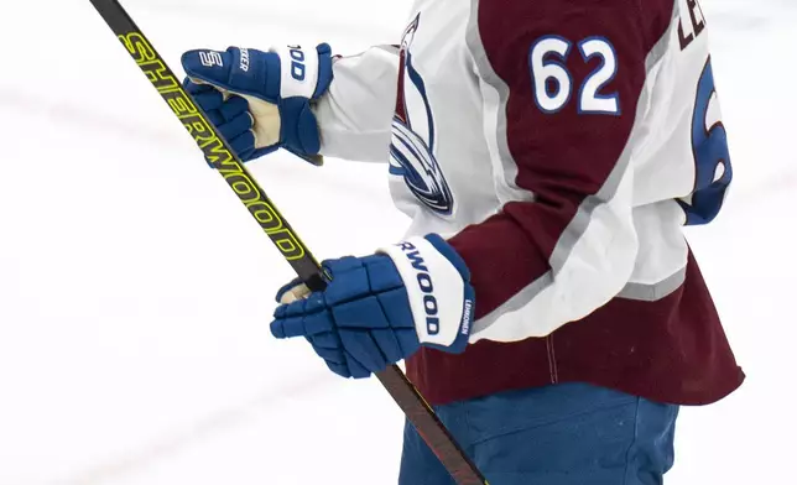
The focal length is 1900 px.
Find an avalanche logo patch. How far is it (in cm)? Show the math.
Pixel: (417, 135)
Endpoints: (410, 24), (435, 212)
Span in pixels = √((435 - 410)² + (212 - 24)²) = 190 px
Physical span ≈ 27.5 cm
Distance from the camera = focal length × physical span / span in pixels = 1900 × 27.5 / 190 = 275.0 cm
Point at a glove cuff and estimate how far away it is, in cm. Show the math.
Pixel: (436, 291)
Endpoints: (415, 238), (459, 351)
Span in pixels = √((459 - 415)² + (351 - 238)²) = 121 px
Physical span ≈ 16.0 cm
Distance from the camera = focal length × physical span / span in pixels = 1900 × 16.0 / 121 = 251.2 cm
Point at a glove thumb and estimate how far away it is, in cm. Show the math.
Pixel: (236, 71)
Endpoints: (181, 60), (279, 79)
Span in pixels = √((279 - 181)² + (79 - 60)²) = 100 px
Physical span ≈ 16.2 cm
Distance from the camera = focal length × physical span / span in pixels = 1900 × 16.2 / 100 = 307.8 cm
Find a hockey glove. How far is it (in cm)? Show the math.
Pixel: (383, 306)
Endpoints: (274, 335), (469, 286)
Span in pixels = √((469 - 274)² + (335 - 286)²) = 201 px
Physical span ≈ 26.3 cm
Distance from the camera = focal length × physical span / span in pixels = 1900 × 26.3 / 201 = 248.6 cm
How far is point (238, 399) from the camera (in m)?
4.145
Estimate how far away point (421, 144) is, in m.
2.739
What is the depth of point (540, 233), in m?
2.483
